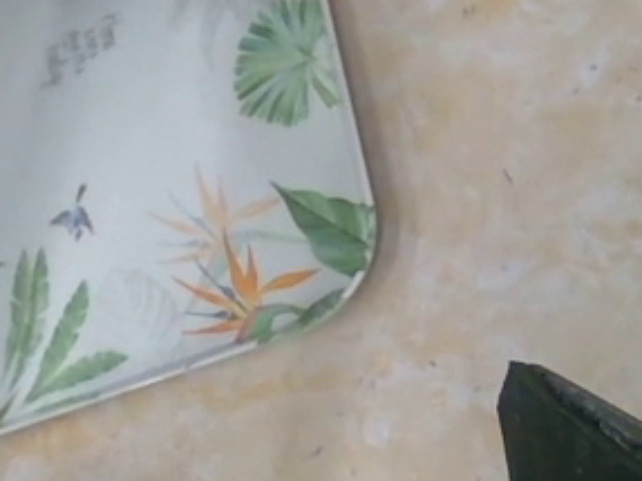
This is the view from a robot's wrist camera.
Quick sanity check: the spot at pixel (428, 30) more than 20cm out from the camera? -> yes
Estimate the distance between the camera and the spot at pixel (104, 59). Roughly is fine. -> Maybe 54cm.
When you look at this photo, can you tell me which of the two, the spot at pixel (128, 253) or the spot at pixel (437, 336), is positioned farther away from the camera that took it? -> The spot at pixel (128, 253), it's more distant.
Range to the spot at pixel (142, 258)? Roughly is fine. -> Approximately 49cm.
